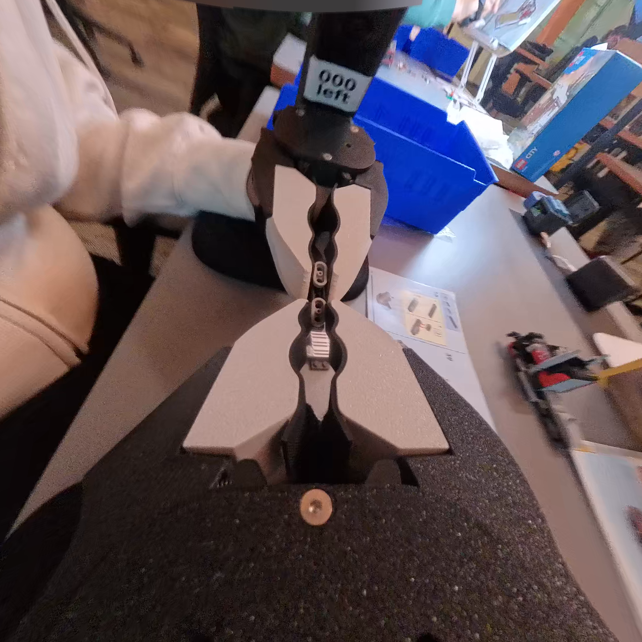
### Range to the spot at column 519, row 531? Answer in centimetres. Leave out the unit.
5.1

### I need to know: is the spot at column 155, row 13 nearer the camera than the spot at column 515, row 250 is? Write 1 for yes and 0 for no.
0

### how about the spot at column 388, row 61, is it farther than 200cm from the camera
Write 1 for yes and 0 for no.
0

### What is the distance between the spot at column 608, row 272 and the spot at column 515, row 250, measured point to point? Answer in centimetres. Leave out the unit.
14.0

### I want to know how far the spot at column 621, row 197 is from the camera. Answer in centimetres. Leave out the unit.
154.1

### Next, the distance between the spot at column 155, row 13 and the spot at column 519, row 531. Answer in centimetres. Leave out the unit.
404.2

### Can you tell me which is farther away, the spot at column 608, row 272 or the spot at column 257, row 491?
spot at column 608, row 272

